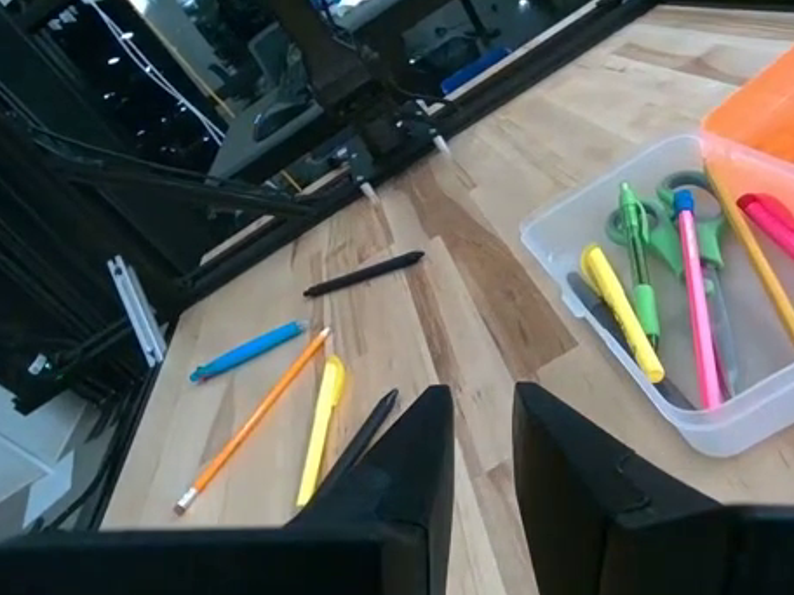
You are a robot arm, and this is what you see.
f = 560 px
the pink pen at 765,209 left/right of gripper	right
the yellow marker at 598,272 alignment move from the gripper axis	right by 10 centimeters; down by 4 centimeters
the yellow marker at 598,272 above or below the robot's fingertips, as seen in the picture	above
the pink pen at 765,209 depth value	31 centimeters
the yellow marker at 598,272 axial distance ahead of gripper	23 centimeters
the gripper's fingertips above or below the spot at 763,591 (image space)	above
